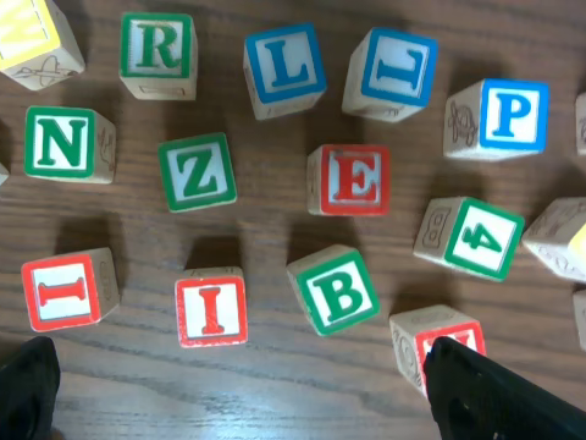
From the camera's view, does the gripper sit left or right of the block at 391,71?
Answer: Left.
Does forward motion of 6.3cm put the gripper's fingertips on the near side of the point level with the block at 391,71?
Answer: Yes.
